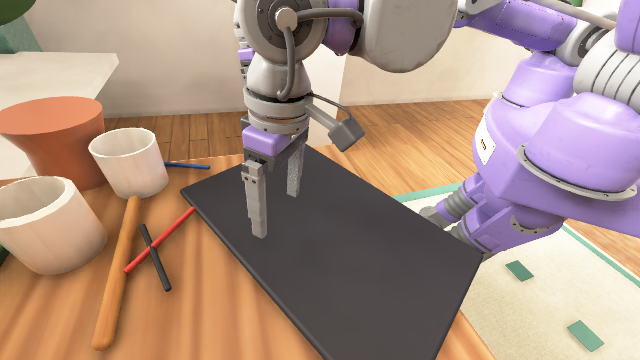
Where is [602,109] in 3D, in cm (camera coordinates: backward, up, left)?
(-35.5, 10.0, -40.2)

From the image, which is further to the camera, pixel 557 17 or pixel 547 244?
pixel 547 244

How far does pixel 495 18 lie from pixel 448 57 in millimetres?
2750

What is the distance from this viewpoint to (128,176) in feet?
1.322

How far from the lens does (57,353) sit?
26.8 cm

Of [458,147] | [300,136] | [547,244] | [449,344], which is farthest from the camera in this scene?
[458,147]

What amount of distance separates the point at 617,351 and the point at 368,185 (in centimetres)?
147.2

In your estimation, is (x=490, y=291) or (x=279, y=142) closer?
(x=279, y=142)

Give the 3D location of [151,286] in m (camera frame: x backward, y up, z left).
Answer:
(-0.331, -0.141, 0.224)

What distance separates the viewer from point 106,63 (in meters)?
1.350

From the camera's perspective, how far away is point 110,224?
1.299ft

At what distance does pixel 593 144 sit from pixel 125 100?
8.520 feet

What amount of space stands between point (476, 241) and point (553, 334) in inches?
35.59

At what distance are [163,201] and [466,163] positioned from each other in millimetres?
2257

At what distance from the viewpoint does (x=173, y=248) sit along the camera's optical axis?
0.376 m

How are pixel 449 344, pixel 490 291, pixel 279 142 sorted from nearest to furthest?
pixel 279 142 → pixel 449 344 → pixel 490 291

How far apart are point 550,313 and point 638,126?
4.105ft

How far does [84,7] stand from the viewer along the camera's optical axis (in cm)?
158.3

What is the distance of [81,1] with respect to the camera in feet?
5.125

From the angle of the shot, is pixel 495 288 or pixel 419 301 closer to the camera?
pixel 419 301

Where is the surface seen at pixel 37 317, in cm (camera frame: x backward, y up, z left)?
(-29.0, -16.0, 32.9)

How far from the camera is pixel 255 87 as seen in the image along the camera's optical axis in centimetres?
22.1

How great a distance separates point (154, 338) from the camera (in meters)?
0.288
